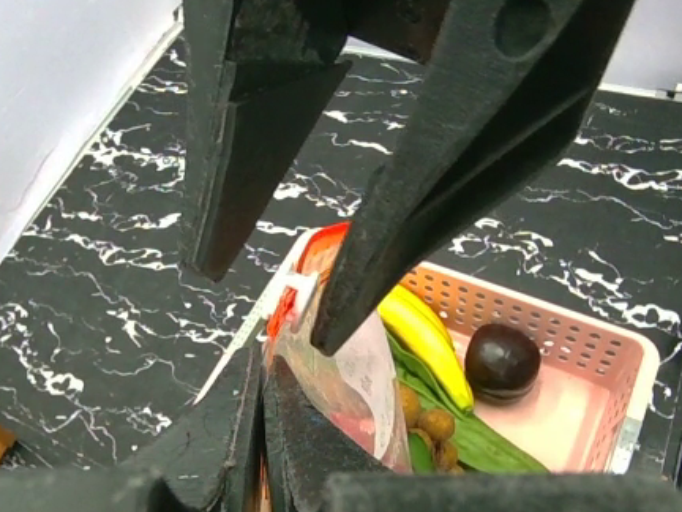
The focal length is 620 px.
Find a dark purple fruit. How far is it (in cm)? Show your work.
Position in the image: (502, 356)
Edge pixels: (492, 400), (511, 327)
Size in pixels = √((511 − 492)² + (400 − 327)²) = 75 px
True size ≈ 6.1 cm
Depth = focal length × true size ÷ size in pixels = 620 × 6.1 ÷ 75 = 50.4 cm
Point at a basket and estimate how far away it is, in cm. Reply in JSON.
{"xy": [580, 419], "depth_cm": 49.9}
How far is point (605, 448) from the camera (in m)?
0.44
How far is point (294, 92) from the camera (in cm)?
15.0
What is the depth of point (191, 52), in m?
0.13
